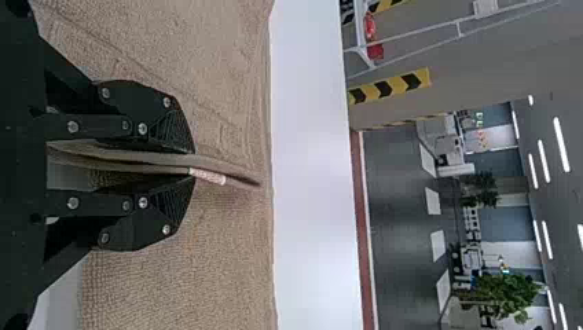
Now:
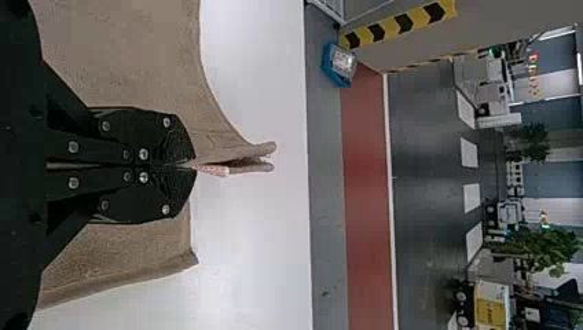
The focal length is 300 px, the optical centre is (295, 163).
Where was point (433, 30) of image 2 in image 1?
[410, 97]
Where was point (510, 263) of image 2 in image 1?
[476, 310]
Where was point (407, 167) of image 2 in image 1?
[382, 216]
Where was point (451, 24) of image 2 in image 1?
[426, 91]
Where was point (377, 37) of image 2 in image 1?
[358, 100]
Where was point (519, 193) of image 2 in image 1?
[476, 237]
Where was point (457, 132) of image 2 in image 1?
[421, 182]
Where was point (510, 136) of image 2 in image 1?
[464, 183]
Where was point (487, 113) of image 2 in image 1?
[445, 163]
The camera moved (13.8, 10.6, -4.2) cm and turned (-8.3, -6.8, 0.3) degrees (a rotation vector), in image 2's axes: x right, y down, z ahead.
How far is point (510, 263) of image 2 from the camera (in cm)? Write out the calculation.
In image 1: (476, 310)
Lens distortion: small
With the camera's turn undone = (476, 310) rotated by (8.3, 6.8, -0.3) degrees = (516, 268)
Parallax in x = 516 - 510 = 6 px, too small to triangulate
Estimated depth ≈ 733.0 cm
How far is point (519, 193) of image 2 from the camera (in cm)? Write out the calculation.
In image 1: (476, 237)
Lens distortion: small
With the camera's turn undone = (476, 237) rotated by (8.3, 6.8, -0.3) degrees = (523, 195)
Parallax in x = 523 - 519 = 4 px, too small to triangulate
Estimated depth ≈ 1202.1 cm
